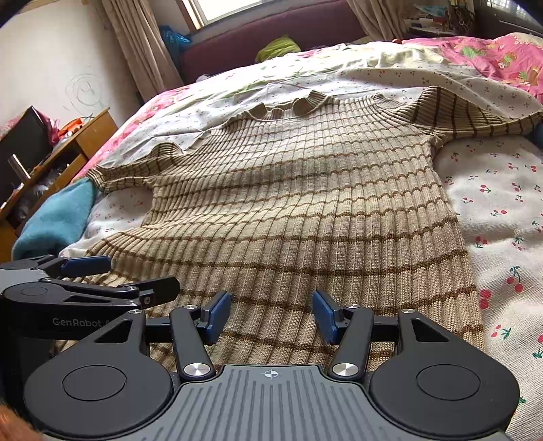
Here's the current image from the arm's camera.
Operator: Would the spot at pixel x=171, y=33 be more than 4.2 m from the camera in this shot?
Options: Yes | No
Robot: No
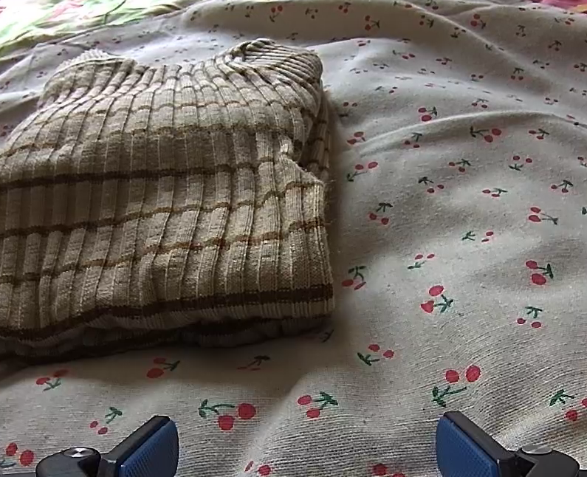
Operator: Would the spot at pixel x=274, y=323 be more than 0.3 m from the camera in this shot?
Options: Yes | No
Robot: No
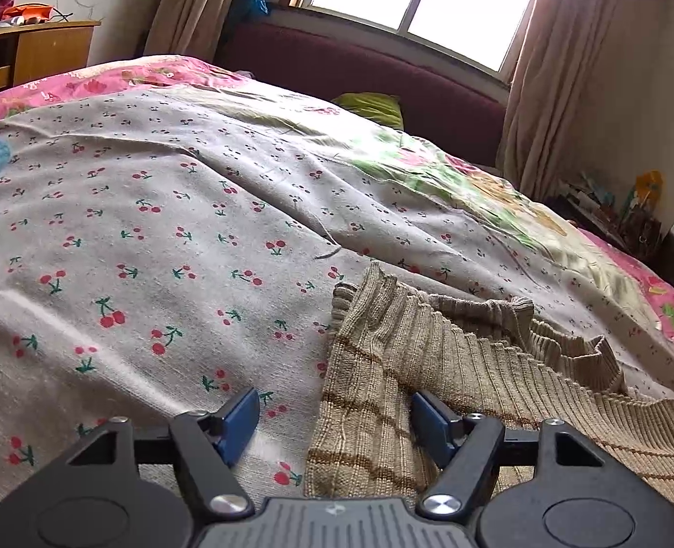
Operator: Would the spot at pixel x=235, y=518 be more than 0.04 m from the camera in this shot?
Options: No | Yes
Robot: Yes
